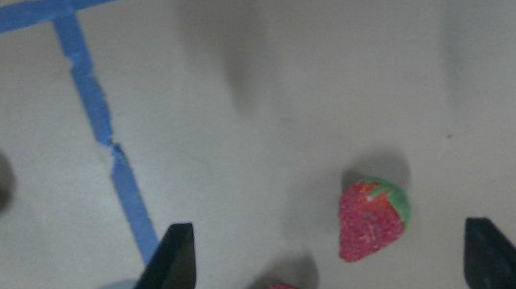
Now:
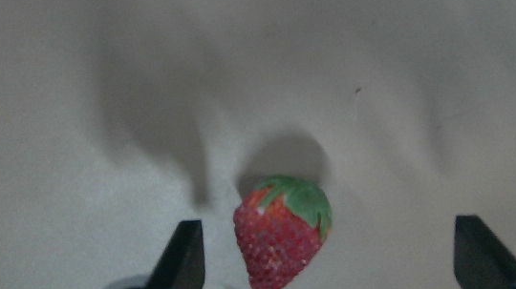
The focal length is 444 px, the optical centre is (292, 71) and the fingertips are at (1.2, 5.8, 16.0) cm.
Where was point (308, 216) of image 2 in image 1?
[401, 212]
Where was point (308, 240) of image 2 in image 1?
[396, 229]
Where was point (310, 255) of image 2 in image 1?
[391, 239]
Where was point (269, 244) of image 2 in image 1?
[370, 223]
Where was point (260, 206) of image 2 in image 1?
[369, 195]
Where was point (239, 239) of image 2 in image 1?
[343, 214]
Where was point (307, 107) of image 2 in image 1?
[410, 136]
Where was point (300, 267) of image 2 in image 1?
[382, 246]
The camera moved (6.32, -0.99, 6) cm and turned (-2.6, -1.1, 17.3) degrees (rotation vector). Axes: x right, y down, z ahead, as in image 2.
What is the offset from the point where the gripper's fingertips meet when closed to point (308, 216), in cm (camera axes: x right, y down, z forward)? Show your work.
Same point in image 1: (401, 212)
Lens distortion: small
Corrected for the turn = (401, 212) rotated by (2.6, 1.1, -17.3) degrees = (443, 152)
Parallax in x = 443 − 308 = 135 px
Pixels from centre = 443 − 292 = 151 px
Depth = (focal length × move right − pixels from centre × move ahead) / parallax = (444 × 6.32 − 151 × 6) / 135 = (2806.08 − 906) / 135 = 1900.08 / 135 = 14.1 cm
Right of the camera = (x − centre x) × depth / focal length = (308 − 292) × 14.1 / 444 = 0.5 cm
Down from the camera = (y − centre y) × depth / focal length = (216 − 71) × 14.1 / 444 = 4.6 cm
From the fingertips = (right, down, depth) − fingertips = (0.5, 4.6, 14.1) − (1.2, 5.8, 16.0) = (-0.7, -1.2, -1.9) cm
Would the fingertips close on that exact spot? maybe
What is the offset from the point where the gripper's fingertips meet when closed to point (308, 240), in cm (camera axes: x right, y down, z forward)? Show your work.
Same point in image 1: (396, 229)
Lens distortion: small
Corrected for the turn = (396, 229) rotated by (2.6, 1.1, -17.3) degrees = (443, 169)
Parallax in x = 443 − 308 = 135 px
Pixels from centre = 443 − 292 = 151 px
Depth = (focal length × move right − pixels from centre × move ahead) / parallax = (444 × 6.32 − 151 × 6) / 135 = (2806.08 − 906) / 135 = 1900.08 / 135 = 14.1 cm
Right of the camera = (x − centre x) × depth / focal length = (308 − 292) × 14.1 / 444 = 0.5 cm
Down from the camera = (y − centre y) × depth / focal length = (240 − 71) × 14.1 / 444 = 5.4 cm
From the fingertips = (right, down, depth) − fingertips = (0.5, 5.4, 14.1) − (1.2, 5.8, 16.0) = (-0.7, -0.4, -1.9) cm
Would the fingertips close on that exact spot? yes
